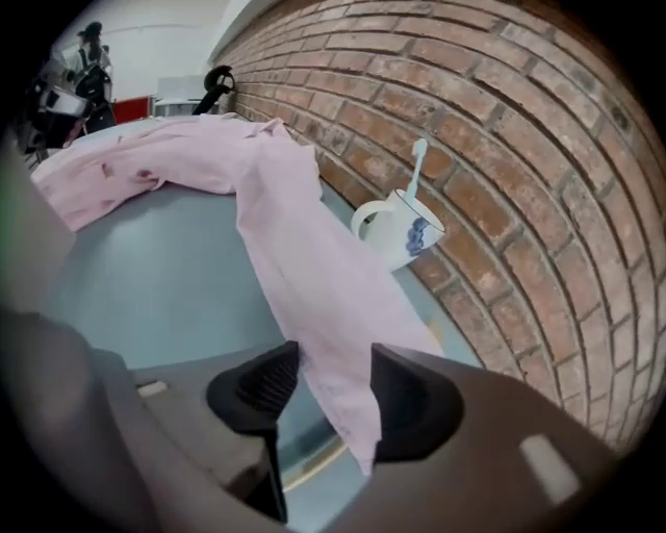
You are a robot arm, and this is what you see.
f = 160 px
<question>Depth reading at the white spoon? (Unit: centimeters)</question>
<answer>about 16.5 cm</answer>
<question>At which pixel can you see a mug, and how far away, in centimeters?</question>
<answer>(401,229), 15.6 cm</answer>
